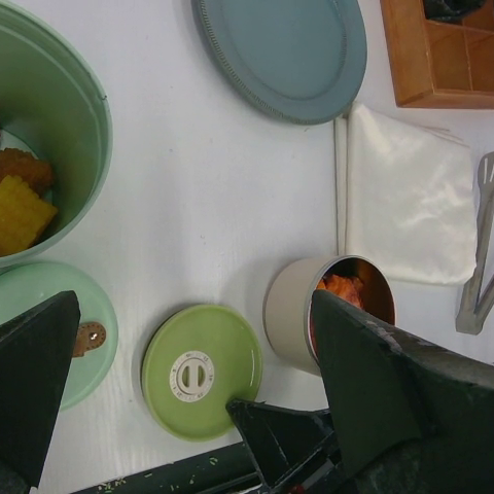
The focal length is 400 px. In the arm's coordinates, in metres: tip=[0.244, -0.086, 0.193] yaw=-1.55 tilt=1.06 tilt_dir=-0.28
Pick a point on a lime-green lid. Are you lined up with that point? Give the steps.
Lime-green lid: pixel (203, 362)
Where the gripper would land, going straight down: (90, 293)
Error right in the image: about 0.100 m
Error up in the image: about -0.060 m
Image right, in the arm's axes = (cos(yaw), sin(yaw)) = (cos(-1.55), sin(-1.55)) = (0.021, -1.000)
Image up, in the arm's axes = (-sin(yaw), cos(yaw)) = (1.000, 0.021)
Move = error right * image right + error up * image up = 0.100 * (0.021, -1.000) + (-0.060) * (1.000, 0.021) = (-0.058, -0.101) m
New position = tip + move = (0.244, -0.086) + (-0.058, -0.101) = (0.186, -0.187) m
Distance to move = sqrt((-0.058)^2 + (-0.101)^2) = 0.116 m
Lined up (within 0.02 m)? 0.116 >= 0.02, so no
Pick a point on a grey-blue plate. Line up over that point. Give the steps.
Grey-blue plate: pixel (291, 56)
Where the gripper would land, going straight down: (90, 293)
Error right in the image: about 0.206 m
Error up in the image: about 0.245 m
Image right, in the arm's axes = (cos(yaw), sin(yaw)) = (cos(-1.55), sin(-1.55)) = (0.021, -1.000)
Image up, in the arm's axes = (-sin(yaw), cos(yaw)) = (1.000, 0.021)
Move = error right * image right + error up * image up = 0.206 * (0.021, -1.000) + 0.245 * (1.000, 0.021) = (0.249, -0.201) m
New position = tip + move = (0.244, -0.086) + (0.249, -0.201) = (0.493, -0.287) m
Distance to move = sqrt(0.249^2 + (-0.201)^2) = 0.320 m
Already lined up (within 0.02 m)? 0.320 >= 0.02, so no
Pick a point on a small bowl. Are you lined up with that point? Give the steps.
Small bowl: pixel (287, 314)
Where the gripper would land, going straight down: (90, 293)
Error right in the image: about 0.169 m
Error up in the image: about -0.021 m
Image right, in the arm's axes = (cos(yaw), sin(yaw)) = (cos(-1.55), sin(-1.55)) = (0.021, -1.000)
Image up, in the arm's axes = (-sin(yaw), cos(yaw)) = (1.000, 0.021)
Move = error right * image right + error up * image up = 0.169 * (0.021, -1.000) + (-0.021) * (1.000, 0.021) = (-0.017, -0.169) m
New position = tip + move = (0.244, -0.086) + (-0.017, -0.169) = (0.227, -0.255) m
Distance to move = sqrt((-0.017)^2 + (-0.169)^2) = 0.170 m
Lined up (within 0.02 m)? 0.170 >= 0.02, so no
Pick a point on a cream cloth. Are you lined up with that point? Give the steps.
Cream cloth: pixel (406, 211)
Where the gripper would land, going straight down: (90, 293)
Error right in the image: about 0.376 m
Error up in the image: about 0.092 m
Image right, in the arm's axes = (cos(yaw), sin(yaw)) = (cos(-1.55), sin(-1.55)) = (0.021, -1.000)
Image up, in the arm's axes = (-sin(yaw), cos(yaw)) = (1.000, 0.021)
Move = error right * image right + error up * image up = 0.376 * (0.021, -1.000) + 0.092 * (1.000, 0.021) = (0.100, -0.374) m
New position = tip + move = (0.244, -0.086) + (0.100, -0.374) = (0.344, -0.460) m
Distance to move = sqrt(0.100^2 + (-0.374)^2) = 0.387 m
Lined up (within 0.02 m)? 0.387 >= 0.02, so no
